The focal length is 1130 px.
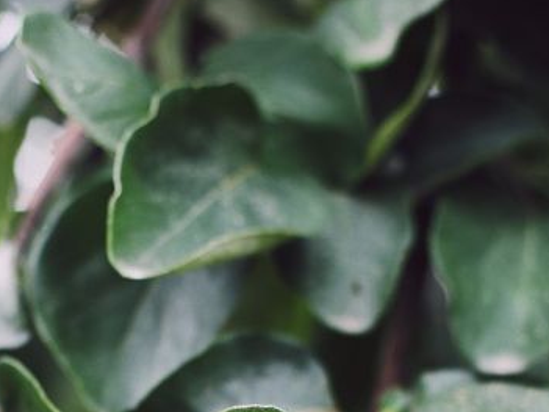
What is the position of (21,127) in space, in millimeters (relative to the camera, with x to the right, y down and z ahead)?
(-144, -44, 642)

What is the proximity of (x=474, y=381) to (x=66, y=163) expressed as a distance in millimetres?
223

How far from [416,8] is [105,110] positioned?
13cm

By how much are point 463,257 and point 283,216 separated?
9 centimetres

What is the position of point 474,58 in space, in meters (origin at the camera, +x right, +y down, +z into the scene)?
(0.10, -0.07, 0.58)

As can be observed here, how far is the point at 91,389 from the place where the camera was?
16.3 inches

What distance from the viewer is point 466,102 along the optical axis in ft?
1.76

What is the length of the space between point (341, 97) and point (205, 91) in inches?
2.6

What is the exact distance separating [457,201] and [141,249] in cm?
18

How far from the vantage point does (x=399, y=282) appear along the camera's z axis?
525 millimetres

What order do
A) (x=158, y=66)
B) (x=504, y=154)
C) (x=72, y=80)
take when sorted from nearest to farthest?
(x=72, y=80) → (x=504, y=154) → (x=158, y=66)

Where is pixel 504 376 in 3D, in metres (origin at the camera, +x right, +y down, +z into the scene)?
(0.09, 0.07, 0.44)

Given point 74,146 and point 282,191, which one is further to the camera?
point 74,146

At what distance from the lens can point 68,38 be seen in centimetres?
42

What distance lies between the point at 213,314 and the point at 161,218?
0.07 metres

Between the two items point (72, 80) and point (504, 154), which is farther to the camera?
point (504, 154)

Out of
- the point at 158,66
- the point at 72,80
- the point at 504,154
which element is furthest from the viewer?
the point at 158,66

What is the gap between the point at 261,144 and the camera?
0.46 meters

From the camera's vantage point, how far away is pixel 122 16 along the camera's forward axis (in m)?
0.64

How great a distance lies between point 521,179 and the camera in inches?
21.2

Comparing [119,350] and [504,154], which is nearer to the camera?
[119,350]

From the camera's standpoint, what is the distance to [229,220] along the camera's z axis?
414 millimetres

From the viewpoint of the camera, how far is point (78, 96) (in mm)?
409
